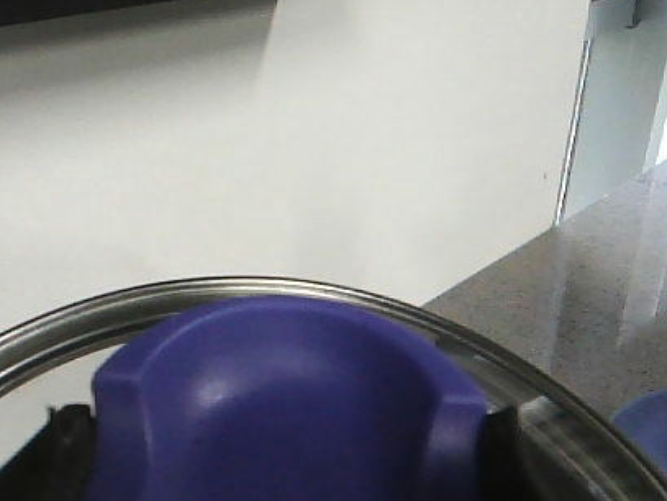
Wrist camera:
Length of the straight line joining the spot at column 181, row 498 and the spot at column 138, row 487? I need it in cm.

Close to 0.8 cm.

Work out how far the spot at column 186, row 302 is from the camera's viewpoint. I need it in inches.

Maybe 7.8 in.

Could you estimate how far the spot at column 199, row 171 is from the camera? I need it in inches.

Around 18.0 in.

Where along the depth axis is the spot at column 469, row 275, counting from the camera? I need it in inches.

Roughly 28.9 in.

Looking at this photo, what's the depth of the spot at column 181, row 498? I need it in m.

About 0.109 m from the camera.

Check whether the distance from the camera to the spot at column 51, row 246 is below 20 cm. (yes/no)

No

